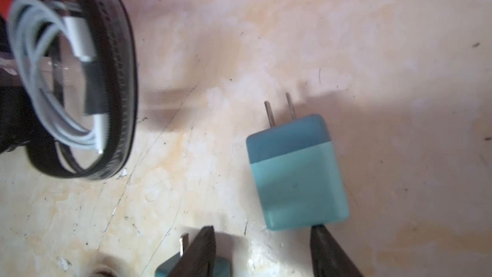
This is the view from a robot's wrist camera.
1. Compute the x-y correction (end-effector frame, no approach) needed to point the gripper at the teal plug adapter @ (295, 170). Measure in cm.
Move 1.5 centimetres right and 3.1 centimetres up to align with the teal plug adapter @ (295, 170).
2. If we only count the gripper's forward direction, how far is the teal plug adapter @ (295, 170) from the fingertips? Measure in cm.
Looks like 1.2 centimetres.
